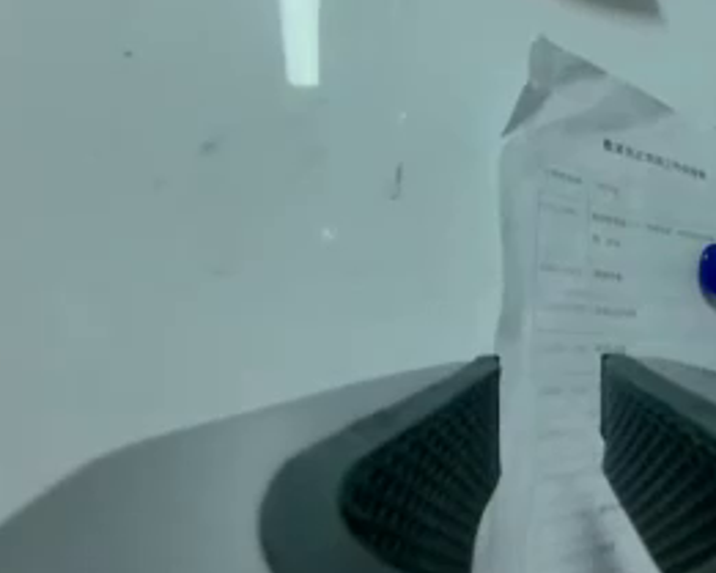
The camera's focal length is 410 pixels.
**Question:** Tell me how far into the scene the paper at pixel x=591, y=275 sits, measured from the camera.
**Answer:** 6.5 inches, roughly.

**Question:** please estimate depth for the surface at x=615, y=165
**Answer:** It's 6.8 inches away.

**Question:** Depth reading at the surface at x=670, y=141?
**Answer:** Estimated at 7.0 inches.

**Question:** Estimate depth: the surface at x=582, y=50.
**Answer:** Around 7.1 inches.

